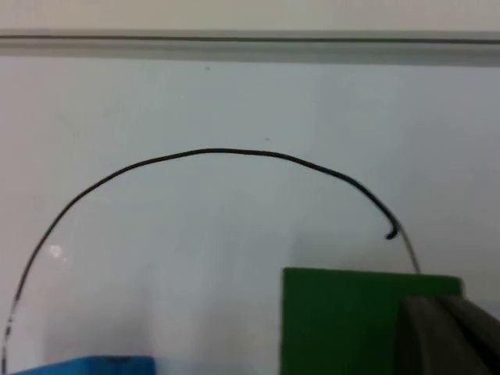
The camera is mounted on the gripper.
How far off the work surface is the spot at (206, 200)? 0 mm
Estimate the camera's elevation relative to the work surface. 192 mm
